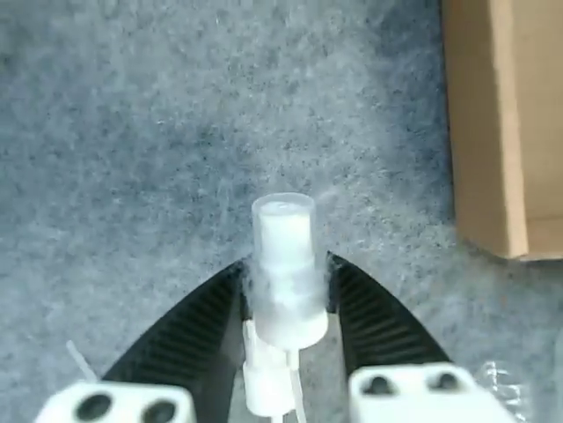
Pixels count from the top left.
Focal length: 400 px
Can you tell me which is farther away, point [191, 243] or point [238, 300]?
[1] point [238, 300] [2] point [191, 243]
2
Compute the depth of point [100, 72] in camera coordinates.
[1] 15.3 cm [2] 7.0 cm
1
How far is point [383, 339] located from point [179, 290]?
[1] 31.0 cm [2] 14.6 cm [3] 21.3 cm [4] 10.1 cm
4
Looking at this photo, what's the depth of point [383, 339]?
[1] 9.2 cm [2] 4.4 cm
1
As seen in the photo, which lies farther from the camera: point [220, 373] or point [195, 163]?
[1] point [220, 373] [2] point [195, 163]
2
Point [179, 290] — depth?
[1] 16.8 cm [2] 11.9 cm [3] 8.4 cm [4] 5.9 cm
1
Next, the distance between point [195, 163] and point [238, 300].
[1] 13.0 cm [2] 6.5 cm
2
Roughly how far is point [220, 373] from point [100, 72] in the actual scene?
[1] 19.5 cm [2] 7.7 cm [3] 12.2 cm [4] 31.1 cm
3
